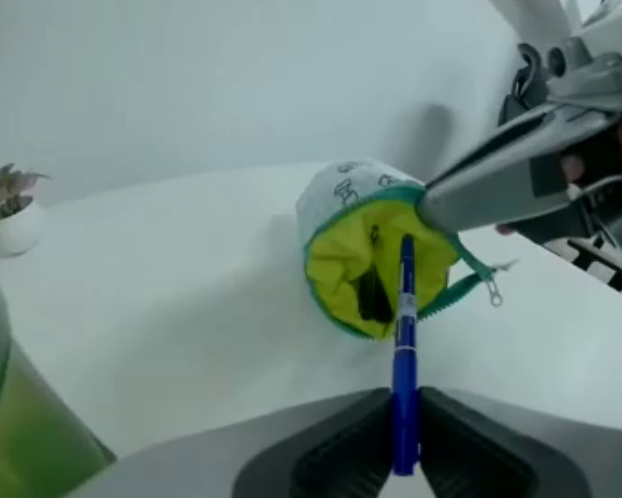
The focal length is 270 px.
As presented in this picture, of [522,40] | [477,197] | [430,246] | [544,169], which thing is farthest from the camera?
[522,40]

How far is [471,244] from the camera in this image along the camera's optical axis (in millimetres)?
324

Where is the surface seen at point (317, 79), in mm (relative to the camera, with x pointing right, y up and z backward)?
(-4, 356, -539)

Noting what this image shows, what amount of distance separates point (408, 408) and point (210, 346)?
0.470 ft

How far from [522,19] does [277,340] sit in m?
1.422

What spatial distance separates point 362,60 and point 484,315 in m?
0.610

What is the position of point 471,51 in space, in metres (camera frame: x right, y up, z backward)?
(0.489, 0.685, -0.699)

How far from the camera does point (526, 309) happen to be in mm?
221

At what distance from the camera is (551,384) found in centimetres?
14.8

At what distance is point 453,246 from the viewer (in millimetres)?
138

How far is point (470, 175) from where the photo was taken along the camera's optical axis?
10.9cm

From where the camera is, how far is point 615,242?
0.085 m

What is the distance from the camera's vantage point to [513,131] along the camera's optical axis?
12.8 cm

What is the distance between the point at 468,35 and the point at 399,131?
0.417m

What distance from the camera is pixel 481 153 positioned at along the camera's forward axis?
14.1 cm

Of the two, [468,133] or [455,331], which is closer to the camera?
[455,331]

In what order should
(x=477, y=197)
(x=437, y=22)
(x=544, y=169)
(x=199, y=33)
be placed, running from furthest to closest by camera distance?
(x=437, y=22)
(x=199, y=33)
(x=477, y=197)
(x=544, y=169)

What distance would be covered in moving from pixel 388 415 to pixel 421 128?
0.890 metres

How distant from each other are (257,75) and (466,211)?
0.504 m

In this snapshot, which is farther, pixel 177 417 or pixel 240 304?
pixel 240 304

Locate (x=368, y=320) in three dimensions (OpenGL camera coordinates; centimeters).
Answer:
(3.5, -4.6, -16.9)

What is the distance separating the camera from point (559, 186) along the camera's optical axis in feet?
0.267

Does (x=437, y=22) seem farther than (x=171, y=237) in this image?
Yes
